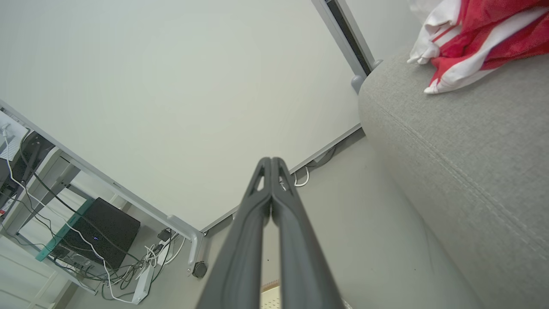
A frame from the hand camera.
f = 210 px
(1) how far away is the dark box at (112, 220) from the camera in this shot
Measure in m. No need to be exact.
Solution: approx. 1.87 meters
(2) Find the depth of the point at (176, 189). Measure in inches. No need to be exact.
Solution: approx. 35 inches
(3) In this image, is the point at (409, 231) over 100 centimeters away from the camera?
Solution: nope
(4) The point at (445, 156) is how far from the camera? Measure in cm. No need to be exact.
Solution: approx. 22 centimeters
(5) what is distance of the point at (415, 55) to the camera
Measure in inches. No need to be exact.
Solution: approx. 11 inches
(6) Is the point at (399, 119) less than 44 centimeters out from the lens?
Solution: yep
